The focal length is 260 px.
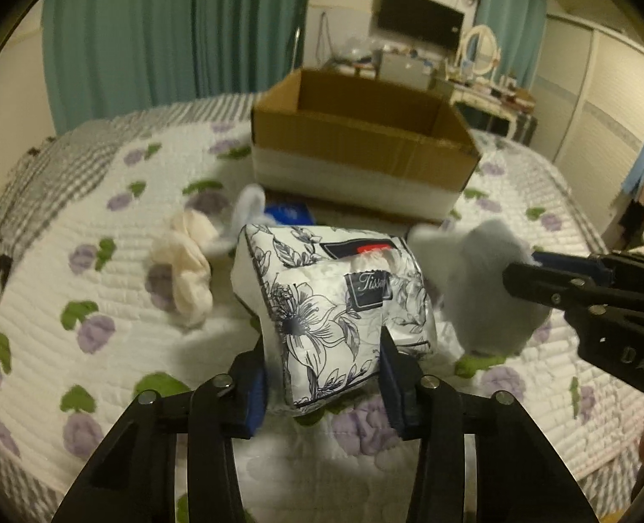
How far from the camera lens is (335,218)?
0.879 feet

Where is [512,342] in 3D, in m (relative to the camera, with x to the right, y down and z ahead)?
(0.107, 0.045, 0.112)

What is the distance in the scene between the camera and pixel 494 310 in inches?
4.62

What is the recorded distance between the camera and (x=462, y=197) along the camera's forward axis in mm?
328

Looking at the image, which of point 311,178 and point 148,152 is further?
point 148,152

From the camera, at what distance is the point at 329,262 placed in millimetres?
103

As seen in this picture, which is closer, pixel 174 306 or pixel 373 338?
pixel 373 338

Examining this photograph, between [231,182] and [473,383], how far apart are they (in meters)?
0.320

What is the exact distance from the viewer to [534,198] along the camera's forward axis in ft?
1.041

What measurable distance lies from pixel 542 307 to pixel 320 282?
121 mm

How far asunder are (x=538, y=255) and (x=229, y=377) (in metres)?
0.176

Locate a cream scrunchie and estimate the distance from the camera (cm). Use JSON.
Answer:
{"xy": [188, 266], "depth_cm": 18.0}

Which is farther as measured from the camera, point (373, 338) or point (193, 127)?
point (193, 127)

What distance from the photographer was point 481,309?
12.2 cm

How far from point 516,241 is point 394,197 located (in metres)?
0.138

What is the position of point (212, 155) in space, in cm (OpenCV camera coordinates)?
(-15.5, -15.1, 32.4)

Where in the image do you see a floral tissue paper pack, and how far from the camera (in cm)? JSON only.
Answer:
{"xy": [340, 304], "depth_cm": 9.5}

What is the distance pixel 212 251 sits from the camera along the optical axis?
0.598ft

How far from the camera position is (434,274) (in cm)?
15.7
